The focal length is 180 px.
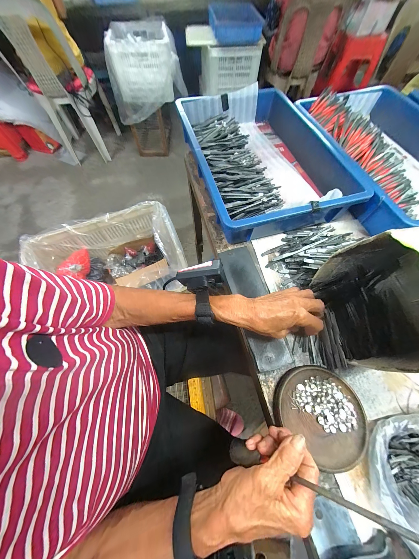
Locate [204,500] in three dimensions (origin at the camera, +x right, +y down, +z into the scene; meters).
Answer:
(-0.006, 0.239, 0.199)

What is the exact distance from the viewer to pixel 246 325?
0.815 feet

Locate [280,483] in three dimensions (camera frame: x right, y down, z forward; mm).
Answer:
(67, 194, 174)

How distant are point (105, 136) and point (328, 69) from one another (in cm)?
168.5

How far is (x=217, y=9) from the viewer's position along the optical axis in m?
0.847

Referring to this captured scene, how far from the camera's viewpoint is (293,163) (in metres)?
0.467

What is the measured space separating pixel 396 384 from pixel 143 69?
59.91 inches

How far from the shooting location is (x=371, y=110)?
0.510m

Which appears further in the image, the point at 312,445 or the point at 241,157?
the point at 241,157

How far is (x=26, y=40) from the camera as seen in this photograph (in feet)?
2.701

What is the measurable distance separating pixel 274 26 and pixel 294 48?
16.4 cm

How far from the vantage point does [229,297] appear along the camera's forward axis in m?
0.272

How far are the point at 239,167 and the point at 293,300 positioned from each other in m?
0.287

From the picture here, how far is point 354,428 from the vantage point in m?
0.241

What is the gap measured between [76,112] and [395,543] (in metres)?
1.872

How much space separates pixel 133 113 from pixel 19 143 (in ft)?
2.803

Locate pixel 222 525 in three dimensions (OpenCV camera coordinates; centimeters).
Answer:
(1.2, 22.8, 17.0)

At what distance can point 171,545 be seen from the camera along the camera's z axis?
0.603ft

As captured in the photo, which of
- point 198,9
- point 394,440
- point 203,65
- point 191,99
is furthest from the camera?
point 203,65

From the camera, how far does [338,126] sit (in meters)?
0.419

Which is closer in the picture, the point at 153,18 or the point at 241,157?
the point at 241,157

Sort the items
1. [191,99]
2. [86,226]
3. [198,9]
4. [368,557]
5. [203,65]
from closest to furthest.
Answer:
[368,557] < [191,99] < [86,226] < [198,9] < [203,65]
